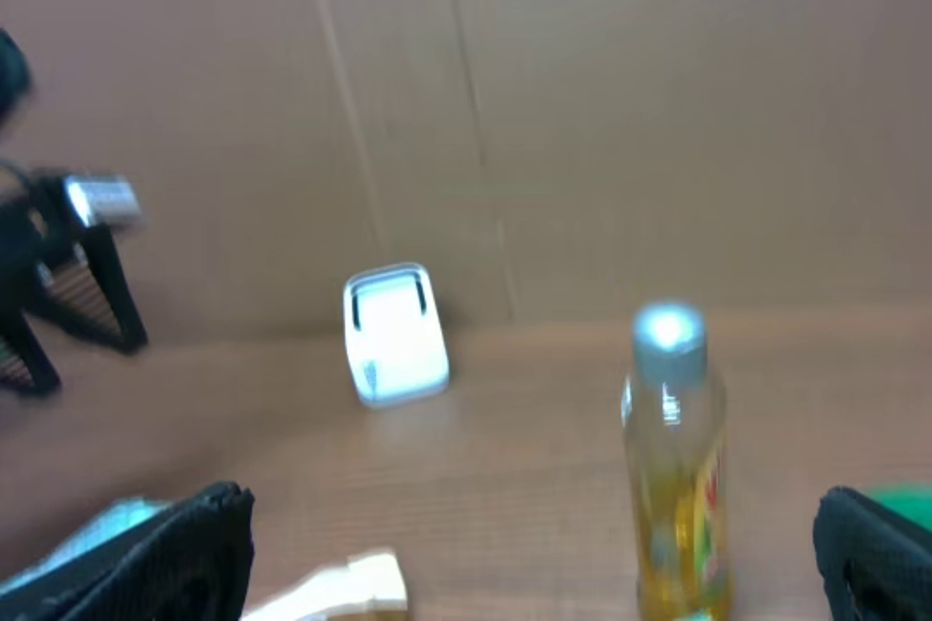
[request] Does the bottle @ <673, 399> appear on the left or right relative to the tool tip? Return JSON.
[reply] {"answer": "right"}
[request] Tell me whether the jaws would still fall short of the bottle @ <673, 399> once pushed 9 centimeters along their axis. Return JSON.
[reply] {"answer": true}
